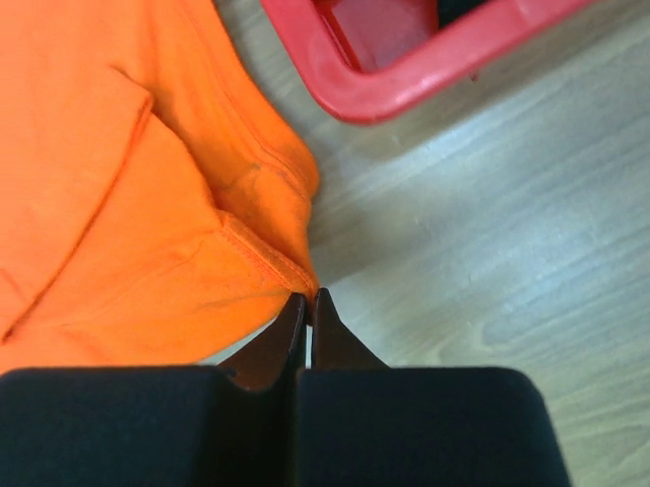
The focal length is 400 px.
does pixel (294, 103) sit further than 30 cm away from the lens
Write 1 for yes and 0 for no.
0

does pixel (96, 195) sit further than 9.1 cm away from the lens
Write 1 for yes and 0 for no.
1

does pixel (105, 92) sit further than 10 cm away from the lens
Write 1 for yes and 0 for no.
1

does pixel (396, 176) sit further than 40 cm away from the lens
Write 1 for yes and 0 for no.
0

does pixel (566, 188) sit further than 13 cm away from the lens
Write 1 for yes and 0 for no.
1

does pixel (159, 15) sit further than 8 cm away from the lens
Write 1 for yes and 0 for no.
1

